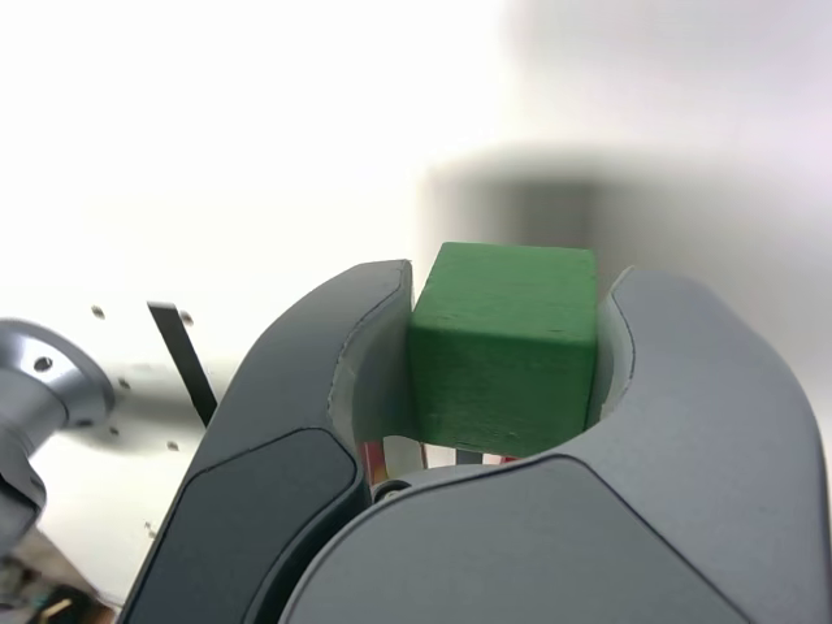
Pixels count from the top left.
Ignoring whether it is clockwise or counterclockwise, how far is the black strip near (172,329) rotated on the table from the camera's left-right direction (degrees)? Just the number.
85
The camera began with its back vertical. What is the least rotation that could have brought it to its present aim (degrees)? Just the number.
51
